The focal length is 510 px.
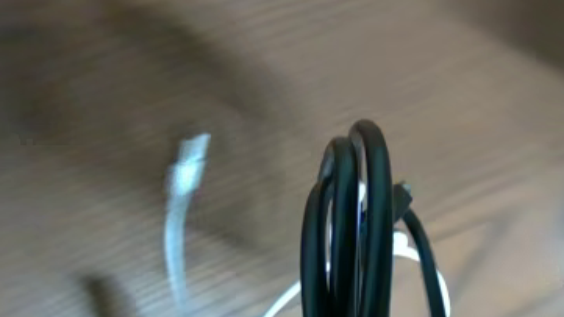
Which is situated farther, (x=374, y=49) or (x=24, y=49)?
(x=374, y=49)

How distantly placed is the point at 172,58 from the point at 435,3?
6.33 inches

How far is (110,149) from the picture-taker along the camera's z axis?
0.24m

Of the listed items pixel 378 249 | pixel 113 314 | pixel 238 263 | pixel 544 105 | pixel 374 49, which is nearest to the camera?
pixel 378 249

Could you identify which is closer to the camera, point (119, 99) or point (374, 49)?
point (119, 99)

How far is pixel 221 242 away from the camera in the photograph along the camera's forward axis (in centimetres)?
24.8

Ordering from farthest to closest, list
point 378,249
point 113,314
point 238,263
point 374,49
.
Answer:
point 374,49
point 238,263
point 113,314
point 378,249

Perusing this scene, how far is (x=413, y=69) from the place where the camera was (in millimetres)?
296

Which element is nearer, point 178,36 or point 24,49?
point 24,49

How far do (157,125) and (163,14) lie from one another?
0.05 metres

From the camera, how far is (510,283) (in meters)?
0.30

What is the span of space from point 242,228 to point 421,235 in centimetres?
10.1

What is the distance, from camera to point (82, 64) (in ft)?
0.79

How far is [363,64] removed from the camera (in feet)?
0.94

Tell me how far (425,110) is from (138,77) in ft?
0.52

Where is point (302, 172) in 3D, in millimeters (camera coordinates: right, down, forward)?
(11, 8, 265)

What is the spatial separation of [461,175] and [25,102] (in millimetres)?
229

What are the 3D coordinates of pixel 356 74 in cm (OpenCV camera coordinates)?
(4.2, -4.6, 28.4)

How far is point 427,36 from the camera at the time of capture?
0.30m

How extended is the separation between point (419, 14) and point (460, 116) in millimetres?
65

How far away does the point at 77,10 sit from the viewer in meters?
0.24

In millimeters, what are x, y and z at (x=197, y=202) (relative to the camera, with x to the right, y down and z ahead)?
(-39, 21, 247)

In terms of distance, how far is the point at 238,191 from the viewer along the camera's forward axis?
254mm
